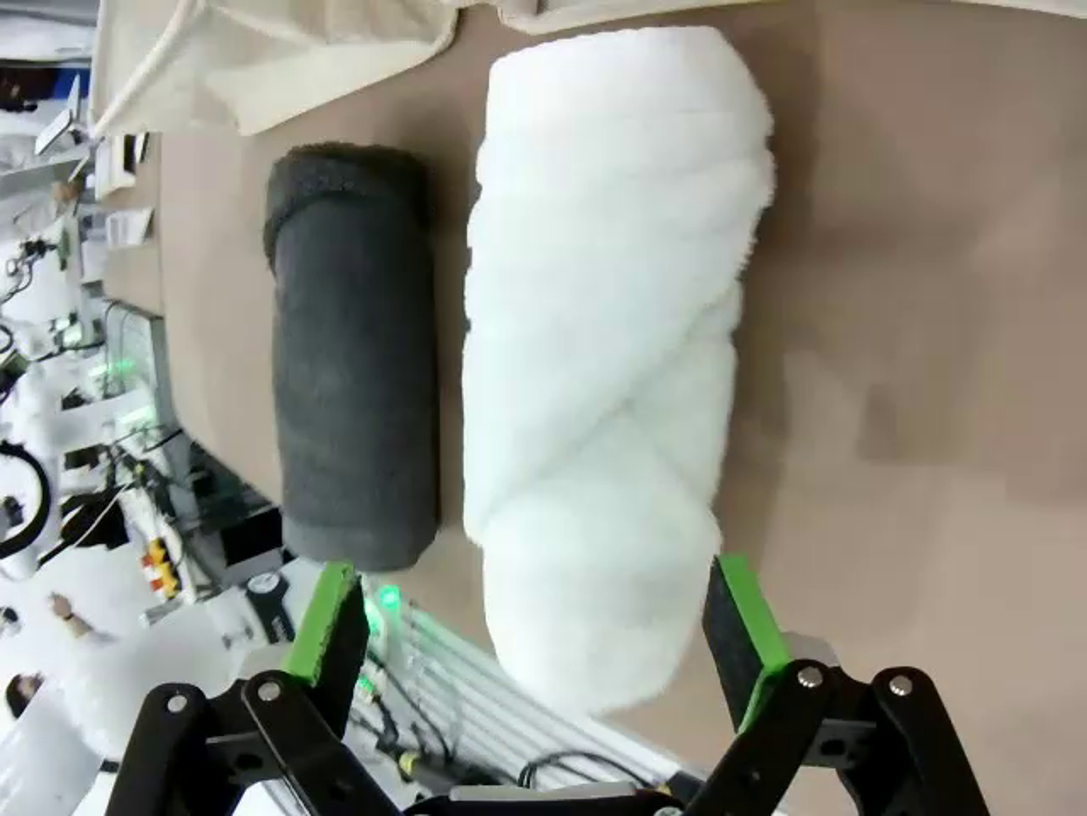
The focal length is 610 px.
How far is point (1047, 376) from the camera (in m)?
0.136
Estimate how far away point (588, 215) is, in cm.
14.9
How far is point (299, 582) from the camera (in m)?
0.677
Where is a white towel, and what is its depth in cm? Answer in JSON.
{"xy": [620, 340], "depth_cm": 15.9}
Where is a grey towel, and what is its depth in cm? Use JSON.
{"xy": [354, 357], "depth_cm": 26.6}
